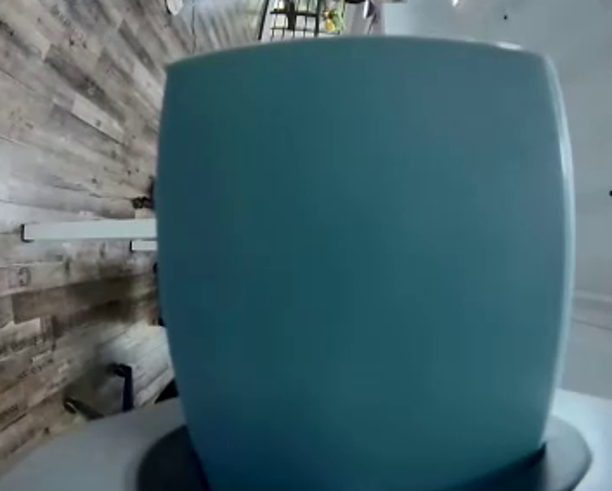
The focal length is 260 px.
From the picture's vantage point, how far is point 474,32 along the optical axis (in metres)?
3.336

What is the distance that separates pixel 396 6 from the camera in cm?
377.5

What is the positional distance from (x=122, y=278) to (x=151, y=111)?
1020 mm

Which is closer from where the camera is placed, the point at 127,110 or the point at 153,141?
the point at 127,110

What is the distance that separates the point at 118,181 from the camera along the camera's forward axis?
128.8 cm

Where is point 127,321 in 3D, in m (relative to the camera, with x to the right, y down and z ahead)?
(-1.044, 0.429, 1.393)

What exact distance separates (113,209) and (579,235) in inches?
153.10

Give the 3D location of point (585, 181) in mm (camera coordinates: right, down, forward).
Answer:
(2888, -714, 1781)

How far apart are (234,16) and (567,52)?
402.2cm

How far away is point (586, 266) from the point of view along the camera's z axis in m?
1.737

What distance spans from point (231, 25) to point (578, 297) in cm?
489.0

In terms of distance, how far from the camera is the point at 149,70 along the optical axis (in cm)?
138.4

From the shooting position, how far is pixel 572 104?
1.839 m

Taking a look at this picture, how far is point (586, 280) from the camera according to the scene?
1.721 m

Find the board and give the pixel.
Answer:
(364, 261)

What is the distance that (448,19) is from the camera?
373.7 cm
